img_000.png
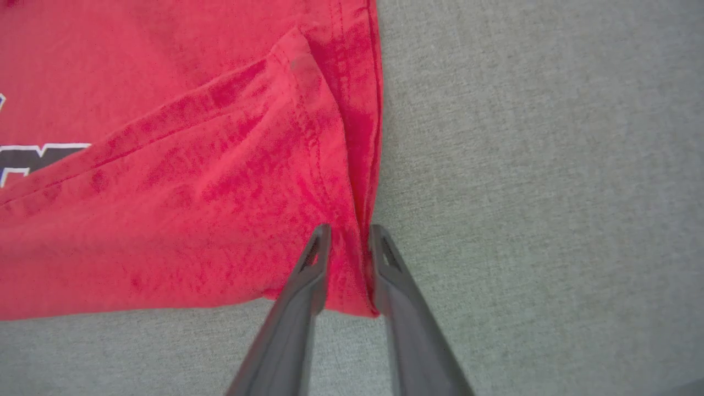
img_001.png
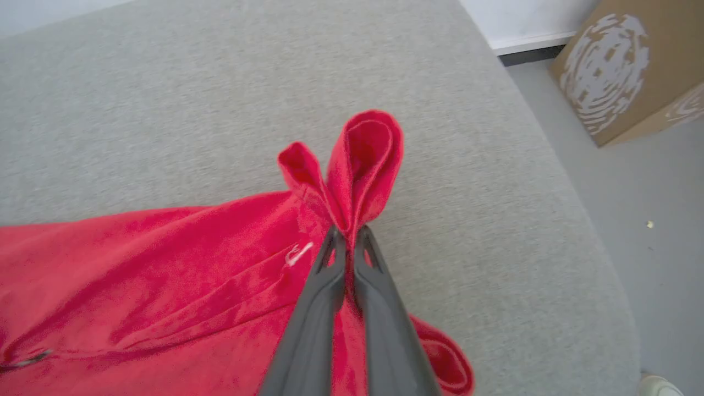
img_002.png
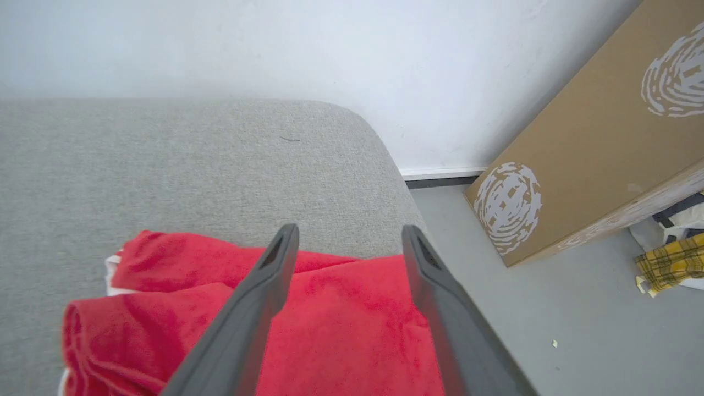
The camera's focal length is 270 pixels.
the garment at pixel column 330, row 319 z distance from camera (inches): 6.5
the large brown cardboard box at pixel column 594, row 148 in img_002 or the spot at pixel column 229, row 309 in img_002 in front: spot at pixel column 229, row 309 in img_002
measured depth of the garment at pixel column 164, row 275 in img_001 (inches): 6.0
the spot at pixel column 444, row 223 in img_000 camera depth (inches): 4.6
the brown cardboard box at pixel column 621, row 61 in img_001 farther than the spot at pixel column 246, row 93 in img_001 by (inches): 11.4
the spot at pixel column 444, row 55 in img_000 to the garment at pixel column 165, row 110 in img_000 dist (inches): 5.2
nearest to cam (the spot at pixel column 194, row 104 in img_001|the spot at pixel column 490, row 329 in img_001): spot at pixel column 490, row 329 in img_001
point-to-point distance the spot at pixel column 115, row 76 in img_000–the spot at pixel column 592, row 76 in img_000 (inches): 9.0
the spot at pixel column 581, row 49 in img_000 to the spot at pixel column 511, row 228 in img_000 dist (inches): 3.5
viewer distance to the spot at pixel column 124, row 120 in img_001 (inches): 8.0
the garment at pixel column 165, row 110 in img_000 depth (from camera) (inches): 4.9
